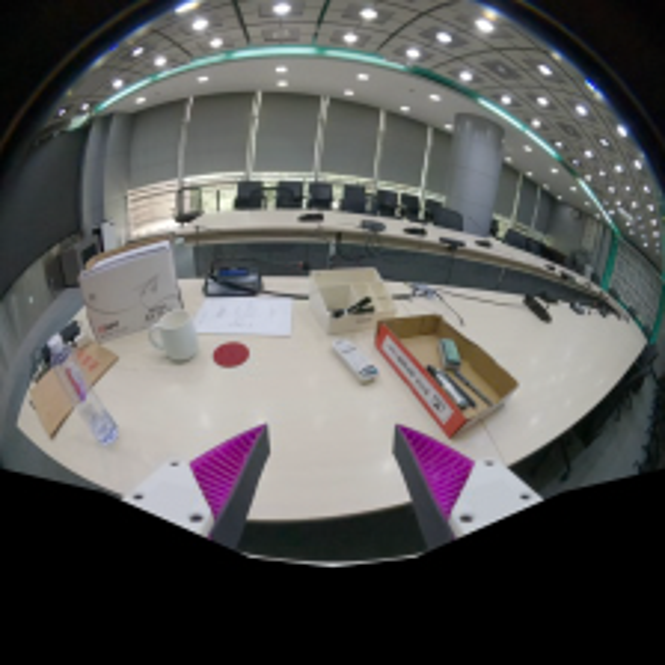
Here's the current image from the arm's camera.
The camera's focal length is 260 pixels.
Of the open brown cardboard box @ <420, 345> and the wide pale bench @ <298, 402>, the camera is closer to the wide pale bench.
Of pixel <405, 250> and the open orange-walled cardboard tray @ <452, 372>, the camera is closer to the open orange-walled cardboard tray @ <452, 372>.
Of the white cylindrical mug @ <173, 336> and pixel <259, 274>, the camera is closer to the white cylindrical mug @ <173, 336>.
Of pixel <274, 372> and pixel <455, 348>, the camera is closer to pixel <274, 372>.
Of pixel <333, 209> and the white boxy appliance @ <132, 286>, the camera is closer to the white boxy appliance @ <132, 286>.
